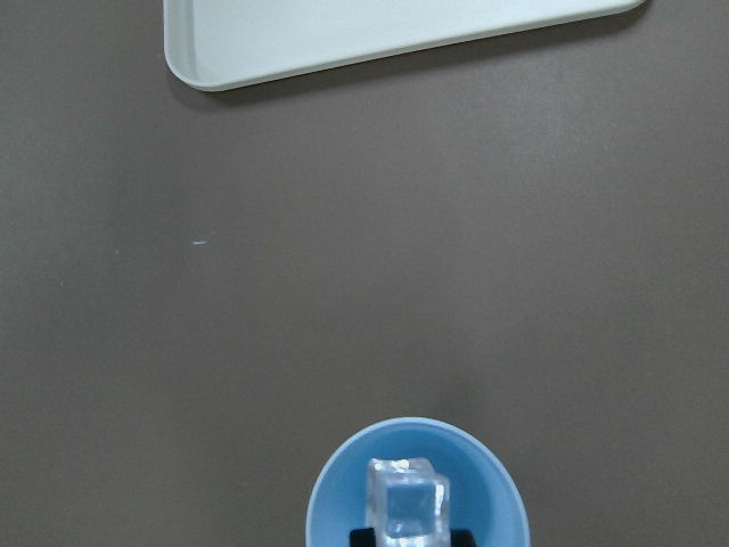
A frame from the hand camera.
**Question:** What depth does the camera see the spot at pixel 480,119 at?
(1) 0.30 metres
(2) 0.16 metres
**Answer:** 1

**Question:** Estimate the distance from the camera to the spot at pixel 280,78.
(1) 0.50 metres
(2) 0.33 metres
(3) 1.18 metres
(4) 0.77 metres
**Answer:** 2

**Question:** Which is the more faraway one, the spot at pixel 449,452 or the spot at pixel 601,342?
(1) the spot at pixel 449,452
(2) the spot at pixel 601,342
**Answer:** 2

**Question:** How far are the spot at pixel 280,78 and the spot at pixel 601,342 from each other?
(1) 0.52 metres
(2) 0.24 metres
(3) 1.11 metres
**Answer:** 2

**Question:** Is the gap between the camera and the spot at pixel 291,334 smaller than 0.14 metres?
(1) Yes
(2) No
**Answer:** 2

**Question:** depth of the spot at pixel 215,350
(1) 0.11 metres
(2) 0.17 metres
(3) 0.06 metres
(4) 0.29 metres
**Answer:** 4

**Question:** I want to know how far the spot at pixel 431,274 is from the camera.
(1) 0.56 metres
(2) 0.28 metres
**Answer:** 2

